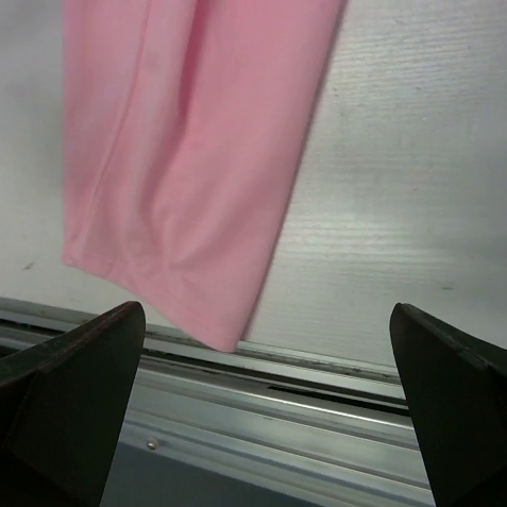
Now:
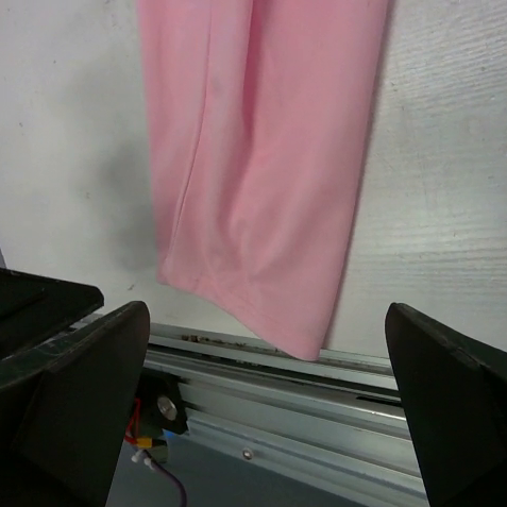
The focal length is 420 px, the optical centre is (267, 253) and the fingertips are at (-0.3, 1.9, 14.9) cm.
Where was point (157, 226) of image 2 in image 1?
[67, 204]
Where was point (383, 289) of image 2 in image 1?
[306, 286]
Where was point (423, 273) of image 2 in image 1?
[346, 273]
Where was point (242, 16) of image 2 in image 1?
out of view
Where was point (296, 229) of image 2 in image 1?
[224, 220]
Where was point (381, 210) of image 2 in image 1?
[311, 210]
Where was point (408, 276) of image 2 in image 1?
[331, 275]
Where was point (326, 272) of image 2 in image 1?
[251, 266]
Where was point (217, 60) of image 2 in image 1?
[155, 34]
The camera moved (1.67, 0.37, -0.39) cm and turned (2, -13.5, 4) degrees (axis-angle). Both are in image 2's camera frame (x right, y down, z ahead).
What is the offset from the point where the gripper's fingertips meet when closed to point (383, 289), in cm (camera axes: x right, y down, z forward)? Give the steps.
In image 1: (306, 286)
Lens distortion: small
Without the rotation = (306, 286) rotated by (-2, 13.5, -4) degrees = (413, 296)
Parallax in x = 413 - 383 = 30 px
Pixels from centre = 413 - 267 = 146 px
Depth = (focal length · move right - pixels from centre · move ahead) / parallax = (420 · 1.67 - 146 · (-0.39)) / 30 = (701.4 - (-56.94)) / 30 = 758.34 / 30 = 25.3 cm
Right of the camera = (x - centre x) · depth / focal length = (383 - 267) · 25.3 / 420 = 7.0 cm
Down from the camera = (y - centre y) · depth / focal length = (289 - 253) · 25.3 / 420 = 2.2 cm
Offset = (right, down, depth) - fingertips = (7.0, 2.2, 25.3) - (-0.3, 1.9, 14.9) = (7.3, 0.3, 10.4) cm
Between the fingers? no
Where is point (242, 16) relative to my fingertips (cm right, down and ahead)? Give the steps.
In image 1: out of view, so can't triangulate
Estimated depth ≈ 25.3 cm
Right of the camera ≈ -1.5 cm
Down from the camera ≈ -14.5 cm
Offset = (right, down, depth) - fingertips = (-1.5, -14.5, 25.3) - (-0.3, 1.9, 14.9) = (-1.2, -16.4, 10.4) cm
Between the fingers? no
